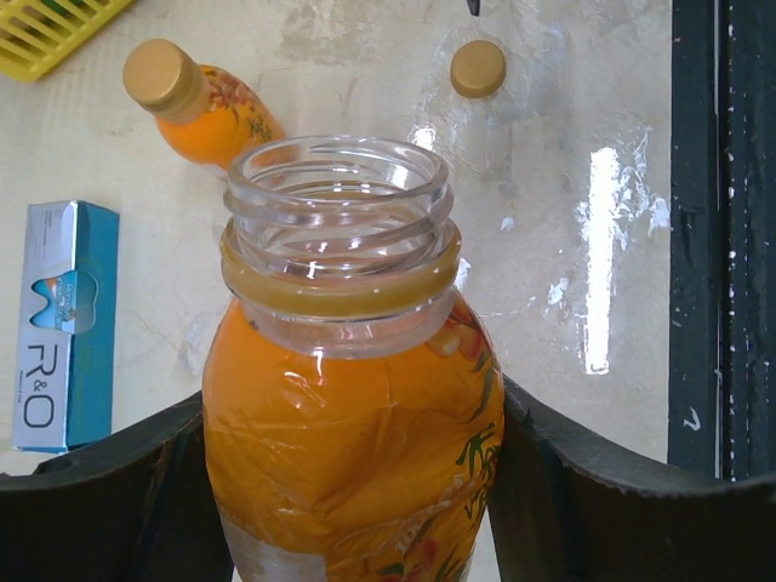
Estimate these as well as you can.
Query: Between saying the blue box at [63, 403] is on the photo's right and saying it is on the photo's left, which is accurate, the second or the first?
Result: the second
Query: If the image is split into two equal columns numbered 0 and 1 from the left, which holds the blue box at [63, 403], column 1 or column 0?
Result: column 0
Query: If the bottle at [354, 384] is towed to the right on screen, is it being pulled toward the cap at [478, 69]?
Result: yes
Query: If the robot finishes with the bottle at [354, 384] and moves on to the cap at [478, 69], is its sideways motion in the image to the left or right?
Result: right
